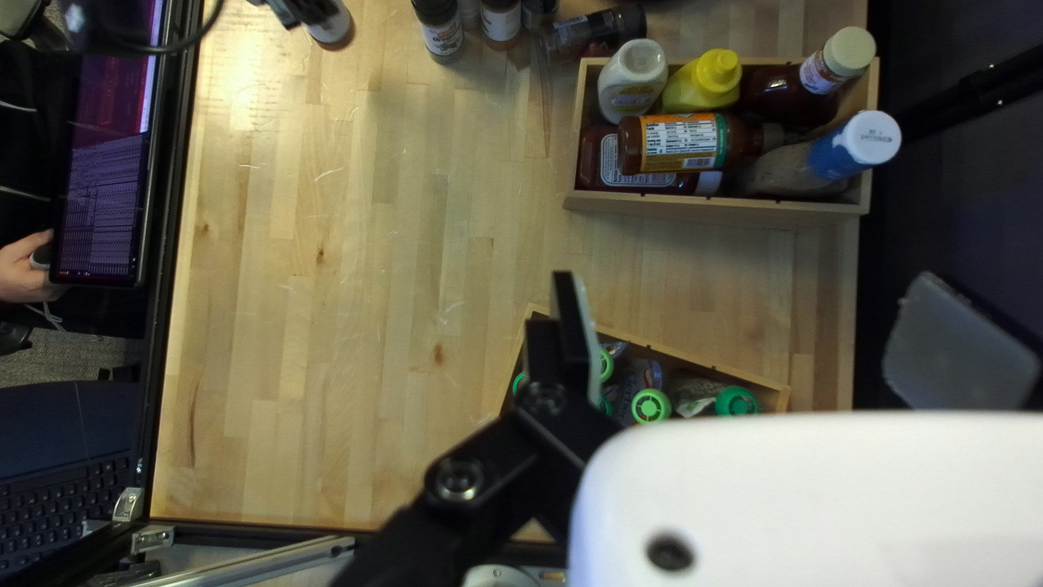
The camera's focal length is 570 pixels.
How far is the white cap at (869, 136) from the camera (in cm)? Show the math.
True span ≈ 4.3 cm
Edges: (849, 119), (892, 156)
Span in the image = sqrt((892 - 849)^2 + (156 - 119)^2) = 57 px
Distance from the camera = focal length * true span / span in the image = 570 * 4.3 / 57 = 43.0 cm
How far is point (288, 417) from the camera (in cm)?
63.3
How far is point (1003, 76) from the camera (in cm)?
64.8
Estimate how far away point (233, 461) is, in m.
0.630
